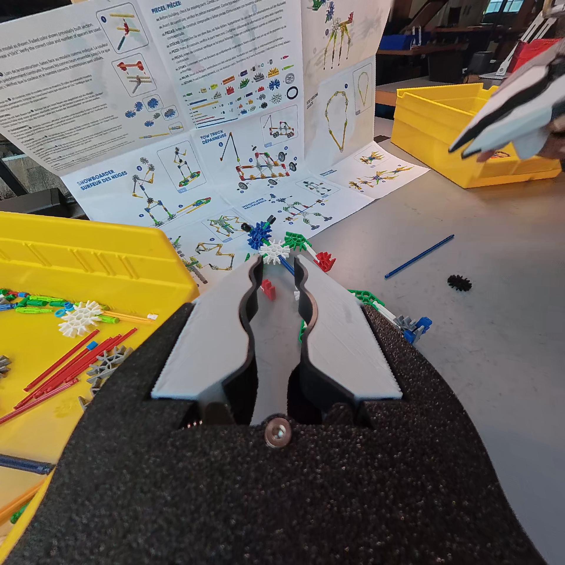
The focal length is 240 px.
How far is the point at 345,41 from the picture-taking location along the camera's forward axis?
373mm

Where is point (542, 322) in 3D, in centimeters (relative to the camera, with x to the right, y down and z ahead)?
(25.2, 3.9, 23.0)

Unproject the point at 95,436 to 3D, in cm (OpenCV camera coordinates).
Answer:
(-4.3, 3.6, 5.5)

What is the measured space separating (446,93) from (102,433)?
79.9 cm

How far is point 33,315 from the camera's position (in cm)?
24.6

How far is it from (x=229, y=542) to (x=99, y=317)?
0.856 feet

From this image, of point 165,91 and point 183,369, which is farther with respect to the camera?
point 165,91

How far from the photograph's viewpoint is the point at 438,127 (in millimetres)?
440

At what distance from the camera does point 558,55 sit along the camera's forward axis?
9.00 inches

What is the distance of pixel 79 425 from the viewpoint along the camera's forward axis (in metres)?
0.057

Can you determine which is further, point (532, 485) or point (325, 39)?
point (325, 39)

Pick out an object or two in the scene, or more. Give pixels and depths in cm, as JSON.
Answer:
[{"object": "thin blue rod", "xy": [418, 257], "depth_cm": 29.7}, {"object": "yellow bin", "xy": [92, 253], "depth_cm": 19.7}, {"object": "large printed instruction sheet", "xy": [214, 122], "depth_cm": 35.1}, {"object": "small black connector", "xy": [459, 283], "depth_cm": 26.2}]

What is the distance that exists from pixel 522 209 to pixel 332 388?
1.612ft

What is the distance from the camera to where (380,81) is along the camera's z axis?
2730 millimetres

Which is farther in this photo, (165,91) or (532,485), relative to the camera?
(165,91)

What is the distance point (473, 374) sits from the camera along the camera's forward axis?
19.8cm

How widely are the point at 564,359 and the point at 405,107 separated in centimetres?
53.8

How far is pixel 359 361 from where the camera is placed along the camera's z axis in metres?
0.073
